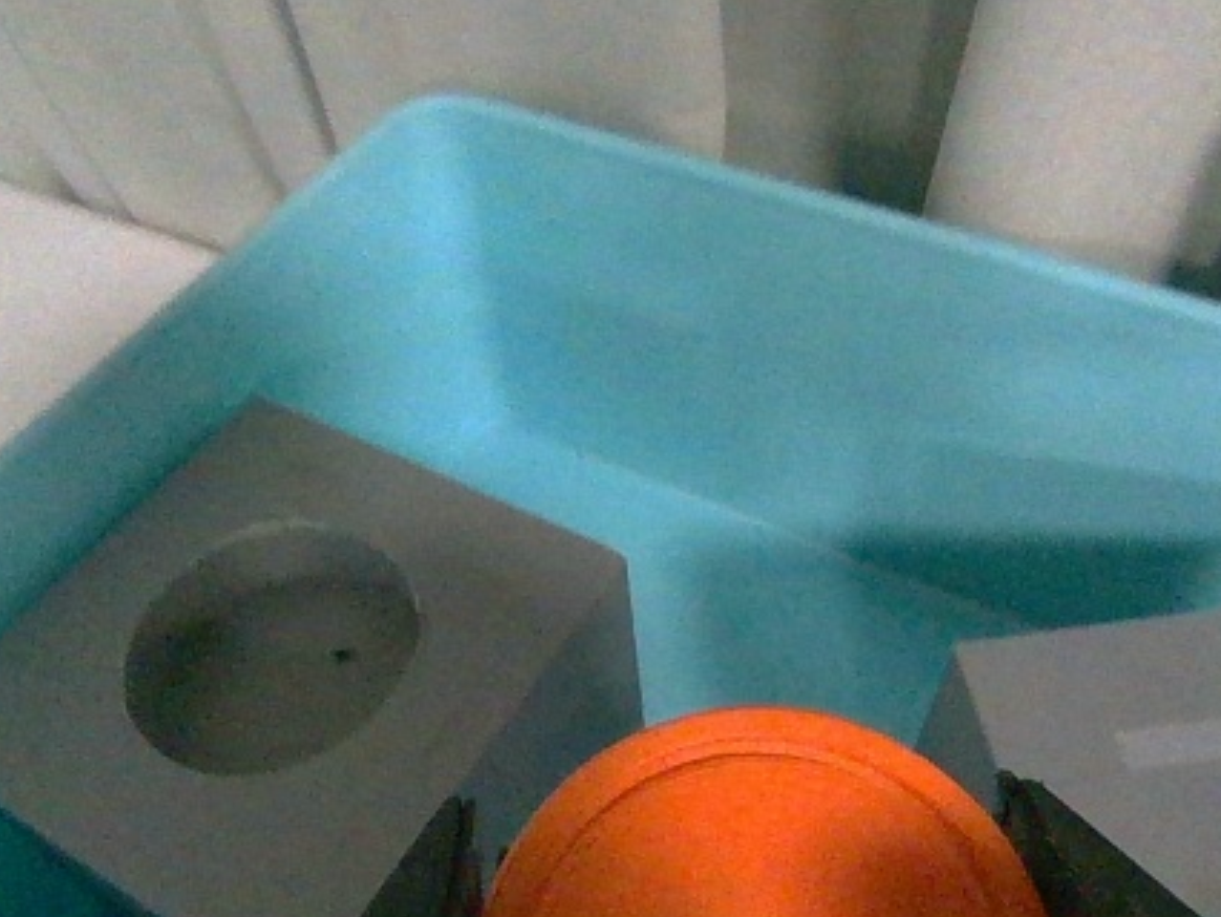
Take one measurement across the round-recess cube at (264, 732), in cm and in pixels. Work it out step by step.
Actual size: about 8.7 cm
Endpoints: (108, 885), (500, 502)
Size in pixels = sqrt((500 - 108)^2 + (885 - 502)^2) = 548 px
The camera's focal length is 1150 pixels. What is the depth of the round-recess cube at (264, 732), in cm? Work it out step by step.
Depth = focal length * actual size / size in pixels = 1150 * 8.7 / 548 = 18.3 cm
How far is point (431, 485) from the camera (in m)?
0.208
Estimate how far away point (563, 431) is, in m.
0.310
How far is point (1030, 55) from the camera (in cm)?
19.1
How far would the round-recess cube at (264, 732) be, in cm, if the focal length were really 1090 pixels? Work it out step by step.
Depth = focal length * actual size / size in pixels = 1090 * 8.7 / 548 = 17.3 cm
